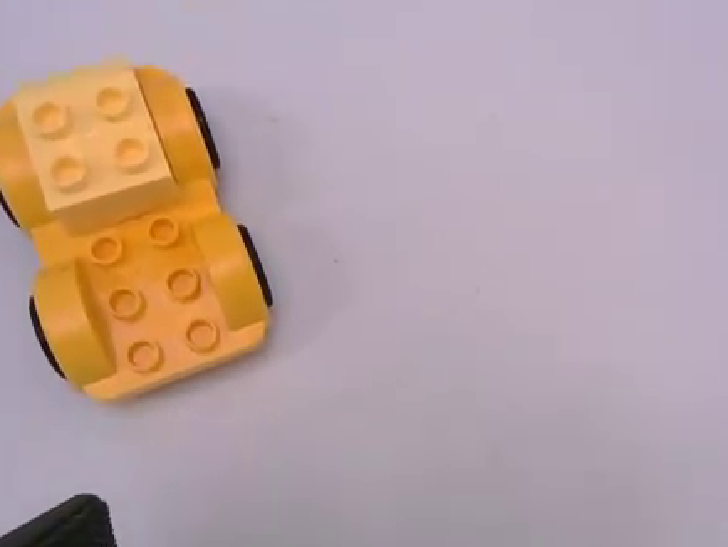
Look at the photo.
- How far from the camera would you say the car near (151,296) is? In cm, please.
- approx. 18.2 centimeters
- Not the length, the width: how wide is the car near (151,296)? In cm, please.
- approx. 5.0 centimeters
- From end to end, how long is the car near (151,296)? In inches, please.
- approx. 3.4 inches
